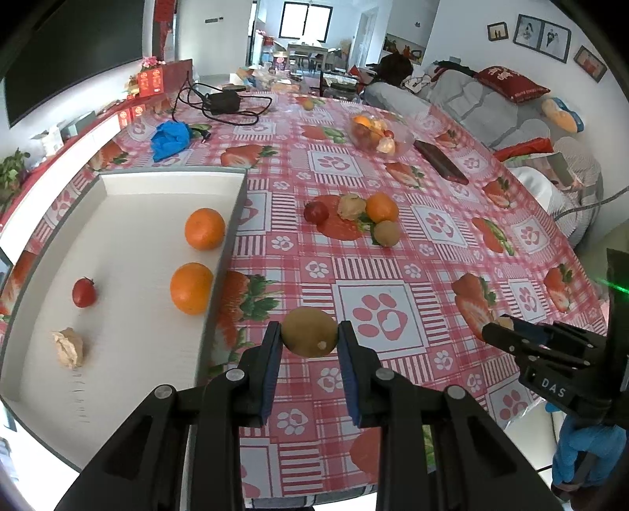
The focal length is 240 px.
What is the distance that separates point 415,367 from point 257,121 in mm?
461

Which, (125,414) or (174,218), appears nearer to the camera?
(125,414)

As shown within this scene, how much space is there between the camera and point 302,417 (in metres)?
0.134

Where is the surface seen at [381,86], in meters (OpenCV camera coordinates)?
(0.746, -1.843, 1.861)

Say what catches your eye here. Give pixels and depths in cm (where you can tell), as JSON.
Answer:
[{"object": "papery husked fruit", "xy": [69, 349]}, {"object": "red fruit", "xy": [315, 211], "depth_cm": 22.9}, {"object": "small tomato", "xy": [83, 292]}, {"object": "brown kiwi", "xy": [309, 332], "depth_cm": 10.7}, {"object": "blue glove", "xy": [170, 138], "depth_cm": 31.3}, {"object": "white tray", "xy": [118, 244], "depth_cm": 18.6}]

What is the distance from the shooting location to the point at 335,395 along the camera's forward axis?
0.478 ft

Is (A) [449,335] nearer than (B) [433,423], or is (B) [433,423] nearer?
(B) [433,423]

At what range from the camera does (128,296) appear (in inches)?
6.18

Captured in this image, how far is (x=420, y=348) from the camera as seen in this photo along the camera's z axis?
17.4cm

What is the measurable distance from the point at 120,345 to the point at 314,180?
0.276m

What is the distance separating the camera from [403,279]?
0.708ft

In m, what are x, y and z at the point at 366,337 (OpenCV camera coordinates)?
(0.045, 0.053, 0.176)

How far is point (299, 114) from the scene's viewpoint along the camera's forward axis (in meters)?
0.460

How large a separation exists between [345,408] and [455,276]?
184 millimetres

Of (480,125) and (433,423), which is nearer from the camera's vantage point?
(433,423)

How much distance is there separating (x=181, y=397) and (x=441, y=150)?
67.2 cm

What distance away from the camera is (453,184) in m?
0.381

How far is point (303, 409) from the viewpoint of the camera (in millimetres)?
137
